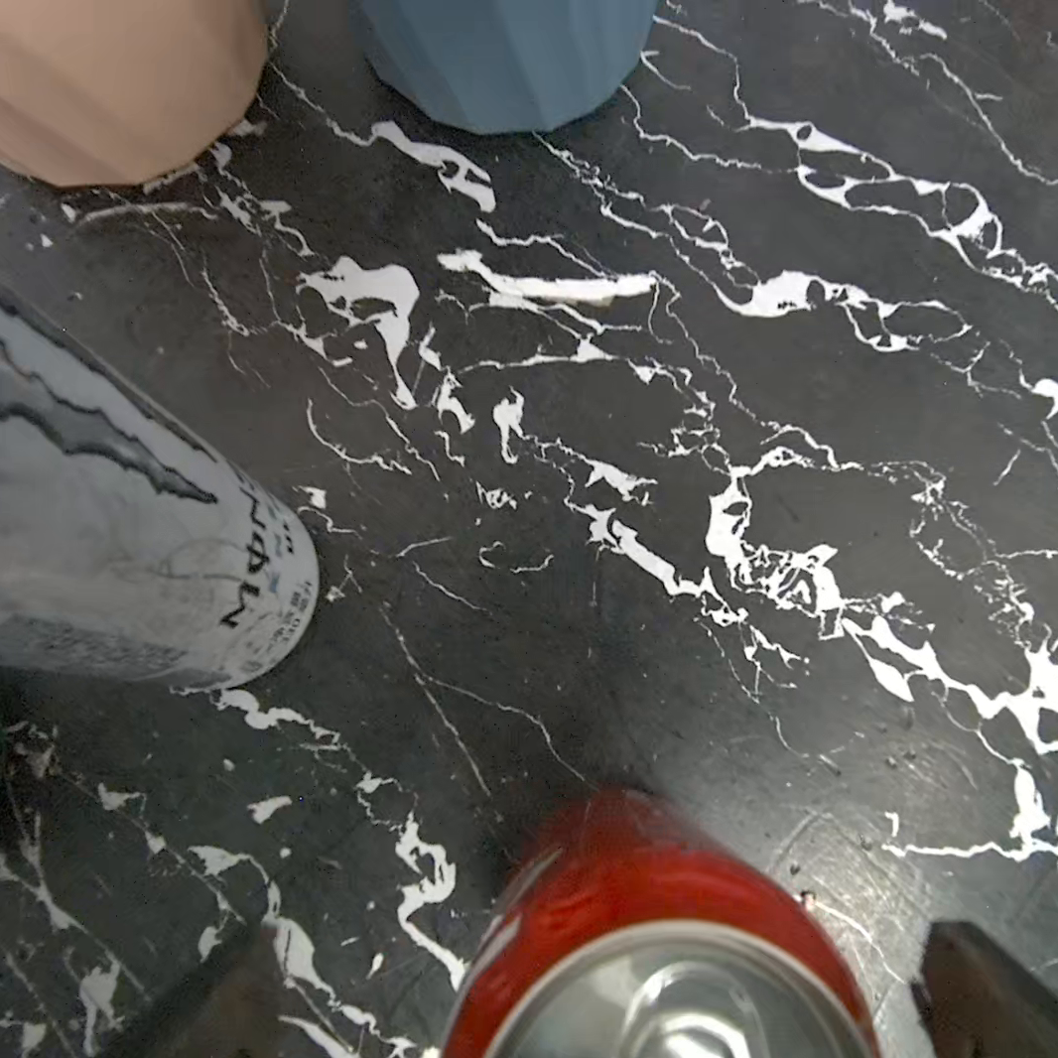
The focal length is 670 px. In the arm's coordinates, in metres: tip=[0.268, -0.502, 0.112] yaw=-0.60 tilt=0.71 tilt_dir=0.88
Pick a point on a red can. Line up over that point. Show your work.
Red can: pixel (663, 1039)
Spot straight below the gripper: (613, 957)
Offset right in the image ≈ 0.005 m
Offset up in the image ≈ -0.005 m
Image right, in the arm's axes = (cos(yaw), sin(yaw)) = (cos(-0.60), sin(-0.60)) = (0.825, -0.565)
Image up, in the arm's axes = (-sin(yaw), cos(yaw)) = (0.565, 0.825)
Move = offset right × image right + offset up × image up = 0.005 × (0.825, -0.565) + (-0.005) × (0.565, 0.825) = (0.001, -0.007) m
Target = tip + move = (0.268, -0.502) + (0.001, -0.007) = (0.269, -0.509) m
Length of the move = √(0.001² + (-0.007)²) = 0.007 m
Lined up already (within 0.02 m)? 0.007 < 0.02, so yes
